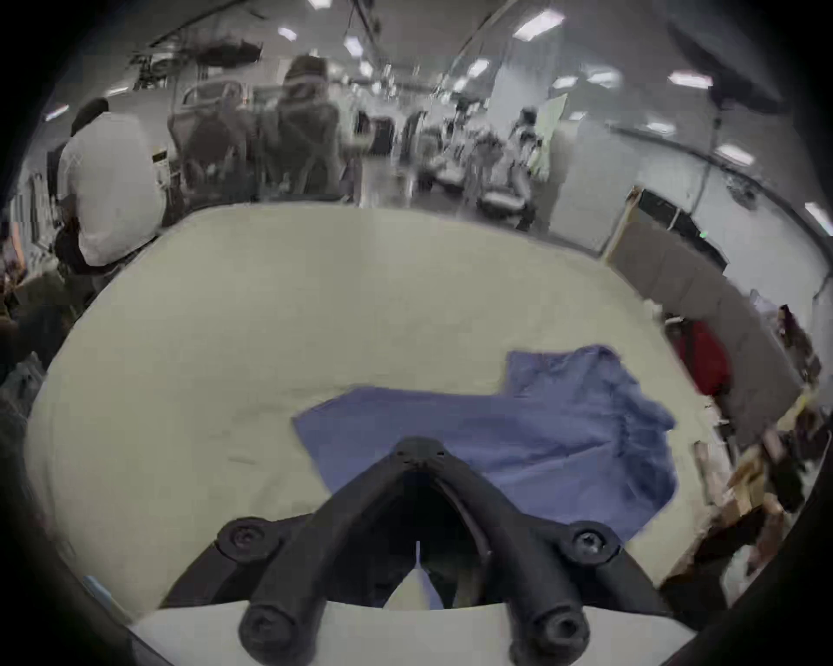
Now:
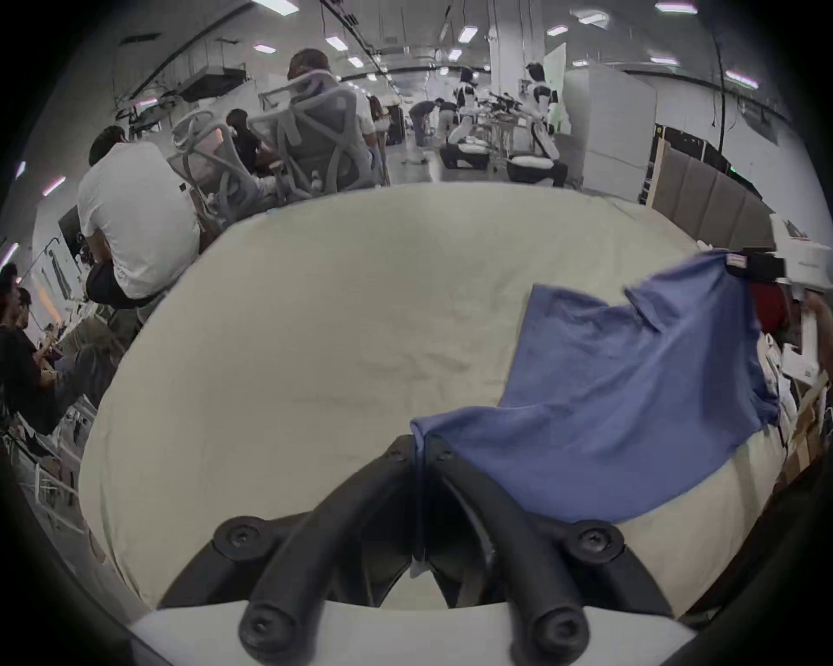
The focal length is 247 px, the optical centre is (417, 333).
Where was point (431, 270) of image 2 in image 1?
[357, 304]
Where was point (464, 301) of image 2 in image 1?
[377, 340]
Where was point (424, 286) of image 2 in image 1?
[345, 320]
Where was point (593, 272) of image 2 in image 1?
[517, 325]
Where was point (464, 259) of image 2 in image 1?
[391, 297]
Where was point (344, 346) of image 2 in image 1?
[260, 366]
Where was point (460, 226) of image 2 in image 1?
[399, 262]
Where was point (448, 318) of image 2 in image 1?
[357, 355]
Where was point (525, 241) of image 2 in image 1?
[458, 286]
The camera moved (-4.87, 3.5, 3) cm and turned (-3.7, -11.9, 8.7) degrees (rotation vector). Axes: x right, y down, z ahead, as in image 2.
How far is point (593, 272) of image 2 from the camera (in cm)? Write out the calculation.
In image 1: (517, 325)
Lens distortion: too large to triangulate
Depth by eye ≈ 37.6 cm
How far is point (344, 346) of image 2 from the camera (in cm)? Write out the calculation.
In image 1: (260, 366)
Lens distortion: too large to triangulate
Depth by eye ≈ 30.2 cm
